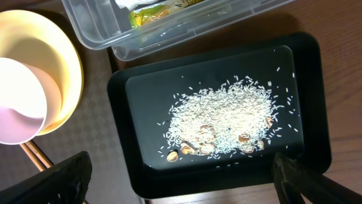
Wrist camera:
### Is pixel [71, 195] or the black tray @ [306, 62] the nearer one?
Pixel [71, 195]

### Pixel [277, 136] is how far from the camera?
27.1 centimetres

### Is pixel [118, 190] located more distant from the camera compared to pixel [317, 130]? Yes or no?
Yes

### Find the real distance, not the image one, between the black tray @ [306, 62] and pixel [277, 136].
11.0 centimetres

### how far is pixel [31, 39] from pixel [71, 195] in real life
29.8 centimetres

